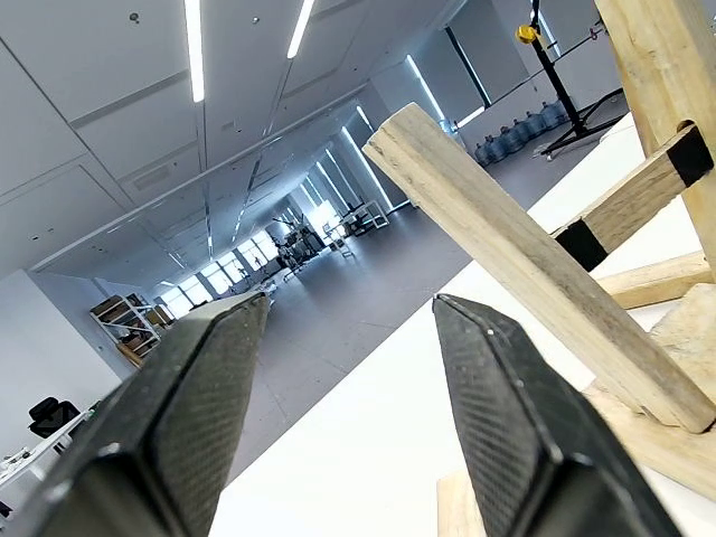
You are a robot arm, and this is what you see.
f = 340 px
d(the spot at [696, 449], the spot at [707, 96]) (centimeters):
16.7
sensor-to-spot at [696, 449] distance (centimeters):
15.1
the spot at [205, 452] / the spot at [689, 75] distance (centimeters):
25.5
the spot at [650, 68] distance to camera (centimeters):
17.6
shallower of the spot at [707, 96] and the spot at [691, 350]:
spot at [707, 96]
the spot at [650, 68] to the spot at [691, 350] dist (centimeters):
15.5
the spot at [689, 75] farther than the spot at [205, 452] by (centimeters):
9.3
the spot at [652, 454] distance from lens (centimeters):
16.7
